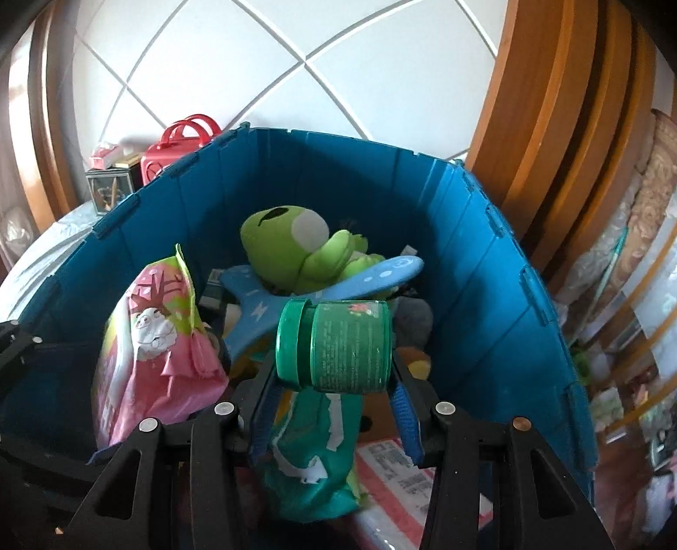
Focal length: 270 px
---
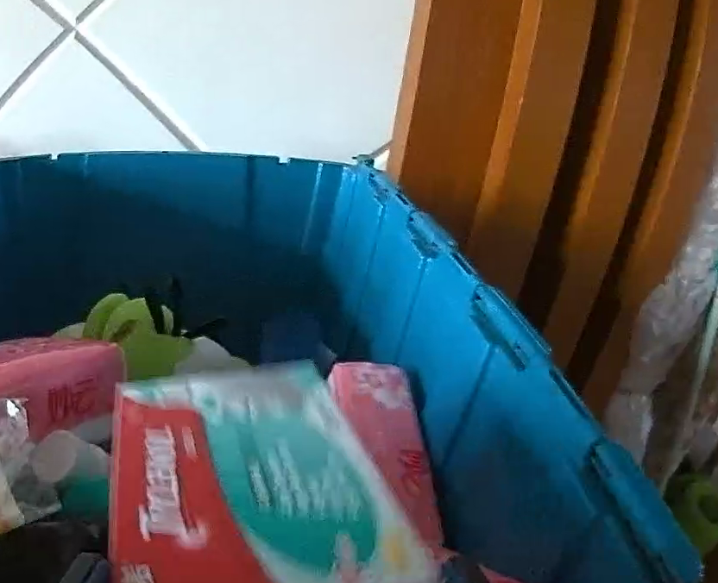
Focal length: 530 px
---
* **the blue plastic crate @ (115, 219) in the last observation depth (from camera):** 49.5 centimeters
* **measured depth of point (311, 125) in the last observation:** 71.6 centimeters
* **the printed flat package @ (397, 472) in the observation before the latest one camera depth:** 14.5 centimeters
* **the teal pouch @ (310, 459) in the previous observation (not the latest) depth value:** 12.7 centimeters
